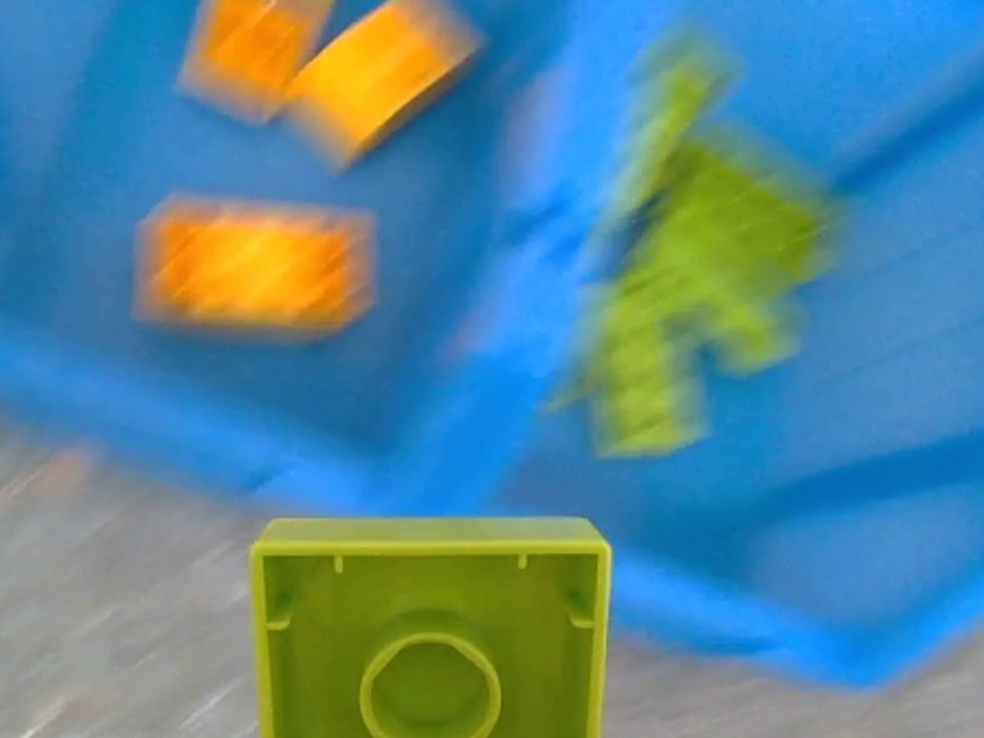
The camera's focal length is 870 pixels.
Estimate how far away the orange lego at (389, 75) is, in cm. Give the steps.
True size ≈ 3.5 cm
Endpoints: (350, 26), (416, 108)
Apparent size = √((416 - 350)² + (108 - 26)²) = 105 px
Distance = focal length · true size / apparent size = 870 · 3.5 / 105 = 29.0 cm
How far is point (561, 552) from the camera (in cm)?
7.7
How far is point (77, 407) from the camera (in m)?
0.21
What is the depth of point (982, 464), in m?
0.24
